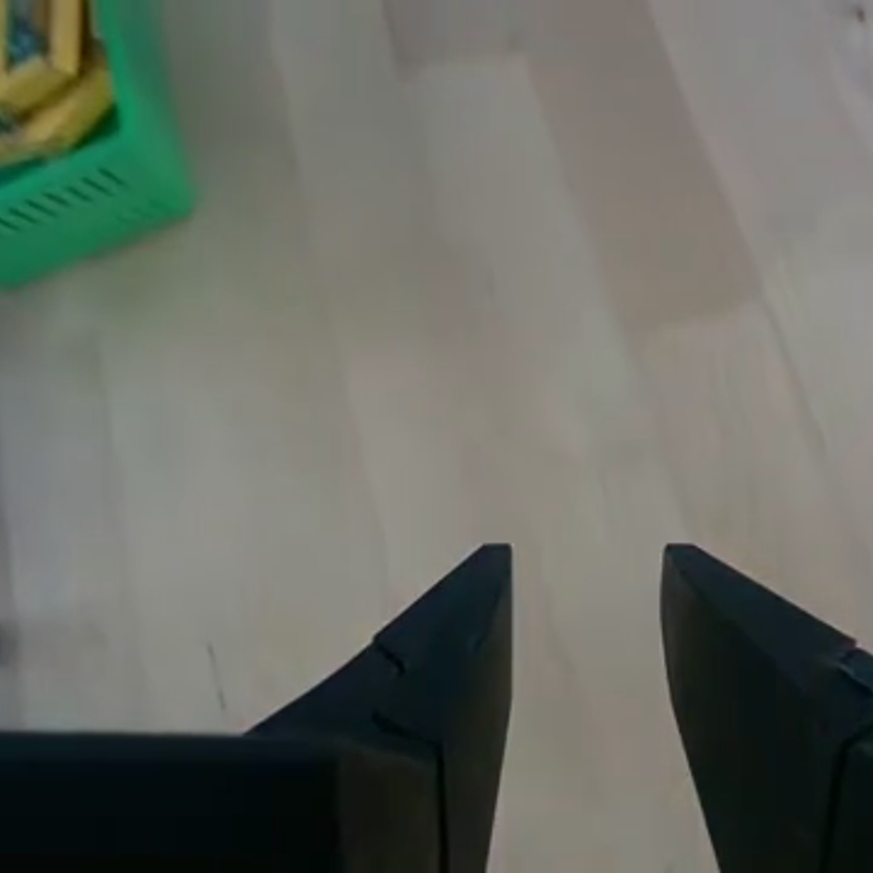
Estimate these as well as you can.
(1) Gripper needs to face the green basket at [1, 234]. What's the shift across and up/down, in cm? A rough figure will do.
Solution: left: 19, up: 3
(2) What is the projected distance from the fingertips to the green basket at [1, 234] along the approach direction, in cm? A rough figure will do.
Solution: 18
